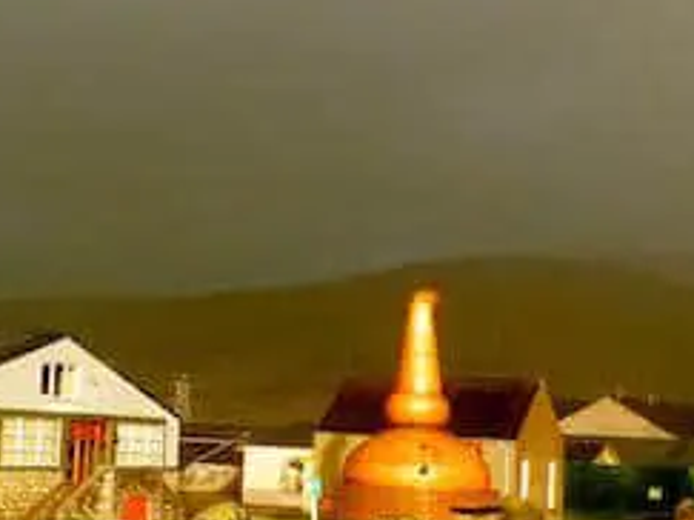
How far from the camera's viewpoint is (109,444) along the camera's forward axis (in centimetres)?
5452

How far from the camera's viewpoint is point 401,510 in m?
54.7

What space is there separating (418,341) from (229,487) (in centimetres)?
1661

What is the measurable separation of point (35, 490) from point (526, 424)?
24.3 metres

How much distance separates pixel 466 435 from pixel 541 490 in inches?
199

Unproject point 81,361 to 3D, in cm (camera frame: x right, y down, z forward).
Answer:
(-765, 294, 5378)

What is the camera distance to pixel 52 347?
52.8 meters

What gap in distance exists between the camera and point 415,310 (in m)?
60.0

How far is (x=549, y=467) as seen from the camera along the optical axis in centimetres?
7293

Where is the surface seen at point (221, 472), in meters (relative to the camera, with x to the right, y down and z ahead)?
(-4.88, 8.20, 72.76)

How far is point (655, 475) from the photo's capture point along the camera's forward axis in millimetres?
75490

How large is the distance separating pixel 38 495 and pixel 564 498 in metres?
30.5

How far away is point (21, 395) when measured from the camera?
51.3m

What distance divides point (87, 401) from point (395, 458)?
9248 millimetres

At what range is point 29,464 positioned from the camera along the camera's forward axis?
5136 cm

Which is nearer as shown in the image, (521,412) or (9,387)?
(9,387)

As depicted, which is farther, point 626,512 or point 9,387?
point 626,512

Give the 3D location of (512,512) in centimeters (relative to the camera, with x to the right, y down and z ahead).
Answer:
(452, 696, 5308)

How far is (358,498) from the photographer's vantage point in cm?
5557

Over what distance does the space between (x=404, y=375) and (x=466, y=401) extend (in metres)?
13.8
